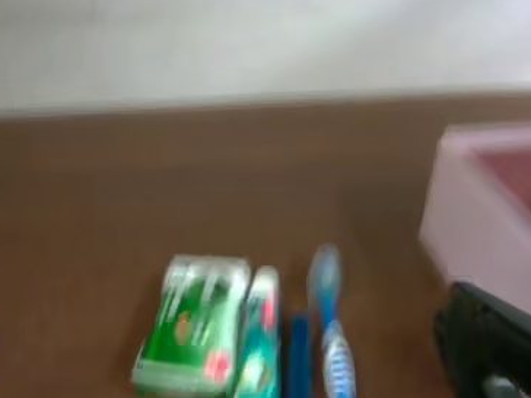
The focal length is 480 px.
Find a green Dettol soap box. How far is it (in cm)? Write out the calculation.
Position in the image: (187, 359)
Endpoints: (155, 322), (237, 333)
Size in the image = sqrt((237 - 155)**2 + (333 - 322)**2) = 83 px
True size ~ 5.0 cm
Distance from the camera = focal length * true size / size in the image = 480 * 5.0 / 83 = 28.9 cm
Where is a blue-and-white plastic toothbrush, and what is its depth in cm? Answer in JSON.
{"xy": [326, 263], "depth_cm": 33.2}
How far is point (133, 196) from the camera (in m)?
0.463
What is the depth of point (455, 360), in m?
0.089
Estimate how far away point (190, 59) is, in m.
0.615
